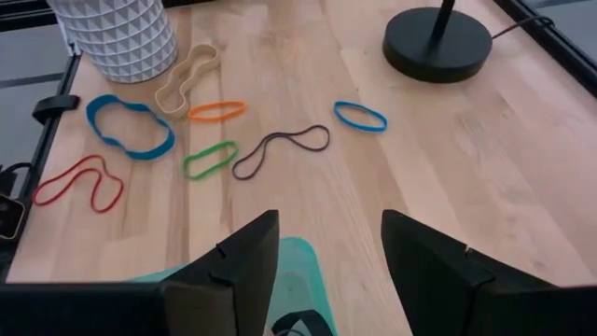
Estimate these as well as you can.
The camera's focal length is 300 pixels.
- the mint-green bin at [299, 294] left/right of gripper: Left
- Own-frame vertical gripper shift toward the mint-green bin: Down
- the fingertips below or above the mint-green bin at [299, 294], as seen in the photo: Above
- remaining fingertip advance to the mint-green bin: 125mm
